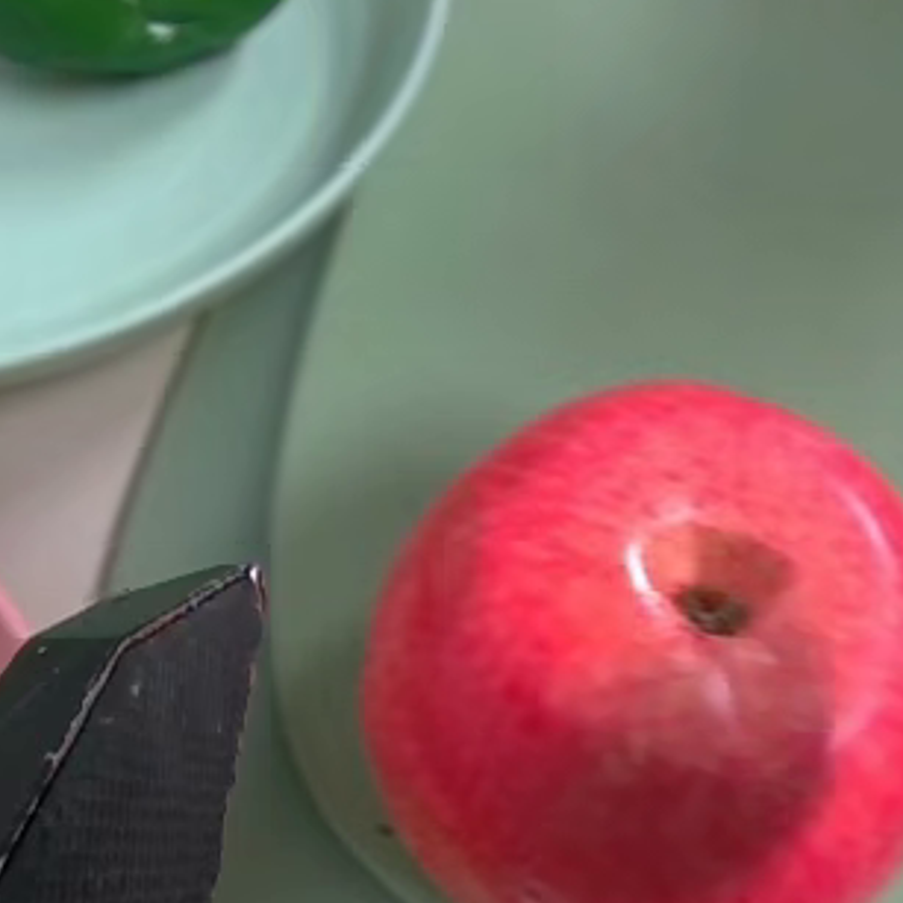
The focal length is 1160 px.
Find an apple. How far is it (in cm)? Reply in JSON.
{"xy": [666, 675], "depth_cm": 12.3}
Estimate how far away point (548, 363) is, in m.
0.212
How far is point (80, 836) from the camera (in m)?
0.067
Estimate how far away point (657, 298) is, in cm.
22.2
